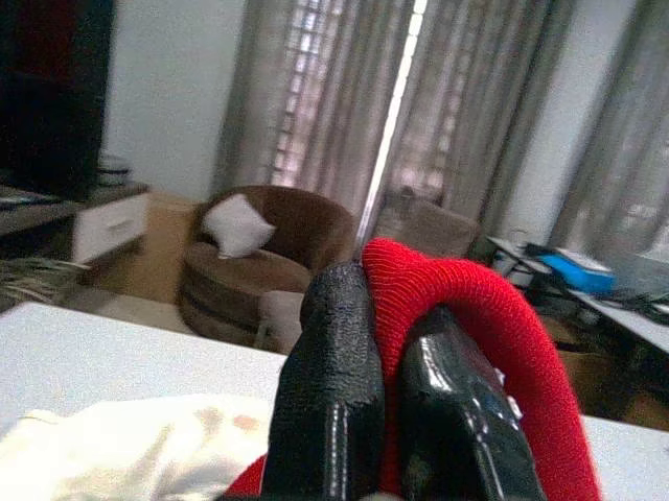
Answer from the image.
I'd like to know the distance between the spot at (374, 377) and the spot at (368, 349). I need it in cm.
-> 0.5 centimetres
Tell me which of the spot at (400, 295) and the spot at (144, 480) is more distant from the lens.
A) the spot at (400, 295) B) the spot at (144, 480)
-> B
From where the camera stands, is the spot at (192, 486) or the spot at (374, 377) closer?
A) the spot at (192, 486) B) the spot at (374, 377)
-> B
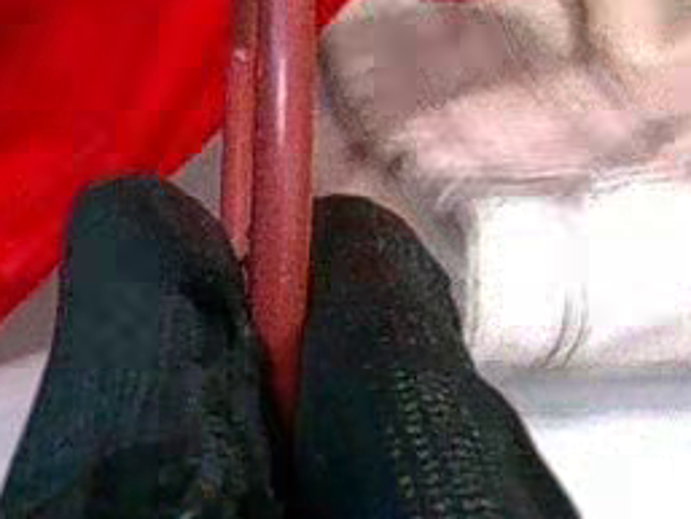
I'd like to know the distance between the spot at (383, 369) and the spot at (232, 278).
A) 1.4 centimetres B) 2.7 centimetres C) 5.2 centimetres
-> A
Tell me which of the spot at (383, 369) and the spot at (466, 219) is more distant from the lens.
A) the spot at (466, 219) B) the spot at (383, 369)
-> A
From where the camera stands, is the spot at (356, 453) or the spot at (353, 52) closer?
A) the spot at (353, 52) B) the spot at (356, 453)
-> B
